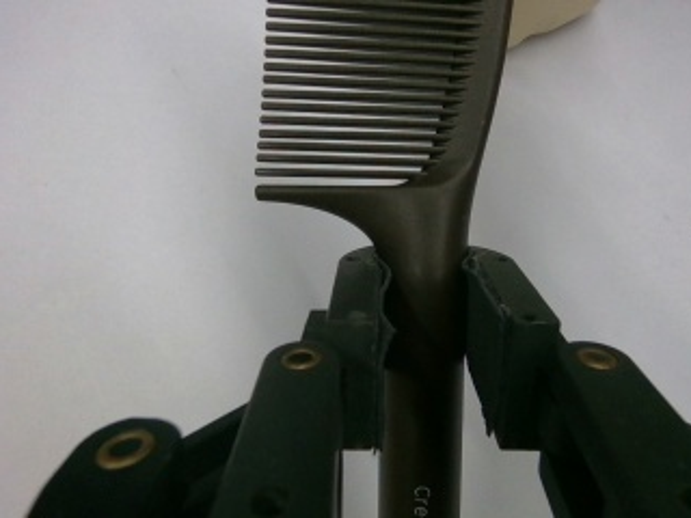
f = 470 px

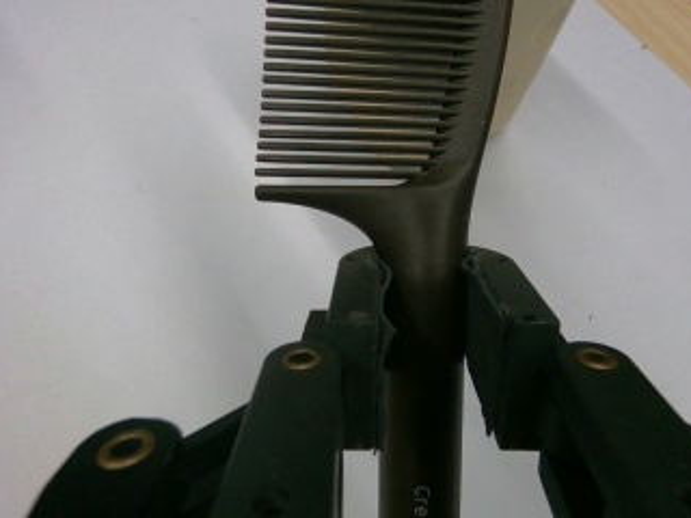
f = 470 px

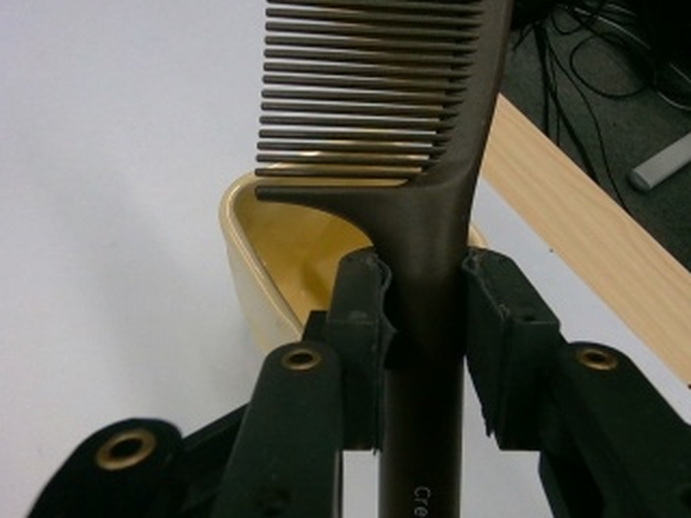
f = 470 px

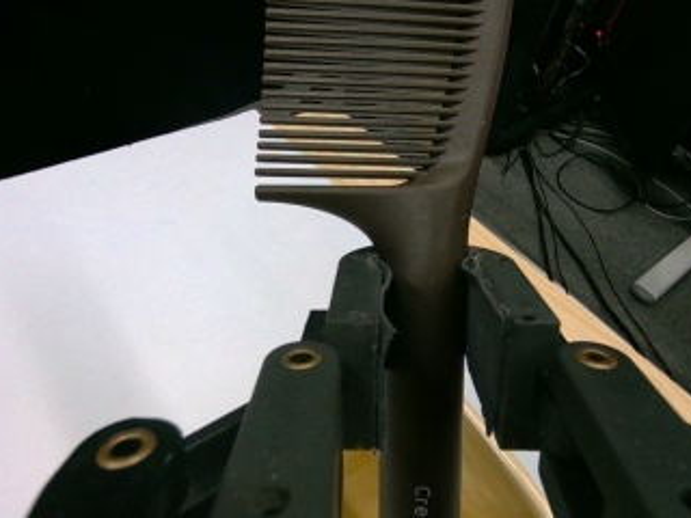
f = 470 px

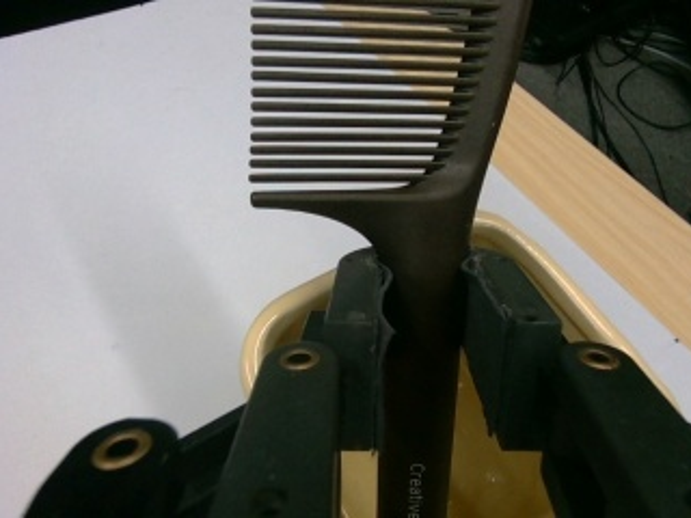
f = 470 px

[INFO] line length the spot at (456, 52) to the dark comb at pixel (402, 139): 0.8 in
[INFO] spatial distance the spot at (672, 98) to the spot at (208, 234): 62.7 in
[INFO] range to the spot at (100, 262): 9.6 in
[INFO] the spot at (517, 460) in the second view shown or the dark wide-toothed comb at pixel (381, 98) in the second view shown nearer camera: The dark wide-toothed comb at pixel (381, 98) in the second view shown
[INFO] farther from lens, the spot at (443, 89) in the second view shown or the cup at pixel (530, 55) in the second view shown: The cup at pixel (530, 55) in the second view shown
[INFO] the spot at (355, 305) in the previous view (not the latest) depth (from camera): 3.1 in
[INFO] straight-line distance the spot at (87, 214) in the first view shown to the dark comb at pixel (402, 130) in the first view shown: 5.5 in
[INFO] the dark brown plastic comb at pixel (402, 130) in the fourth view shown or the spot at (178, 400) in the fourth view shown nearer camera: The dark brown plastic comb at pixel (402, 130) in the fourth view shown
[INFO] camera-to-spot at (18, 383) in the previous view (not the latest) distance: 10.7 in
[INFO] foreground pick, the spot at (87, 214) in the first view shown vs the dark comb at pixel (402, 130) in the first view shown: The dark comb at pixel (402, 130) in the first view shown
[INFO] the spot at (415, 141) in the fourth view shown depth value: 3.8 in
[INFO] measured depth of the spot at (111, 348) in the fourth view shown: 11.4 in
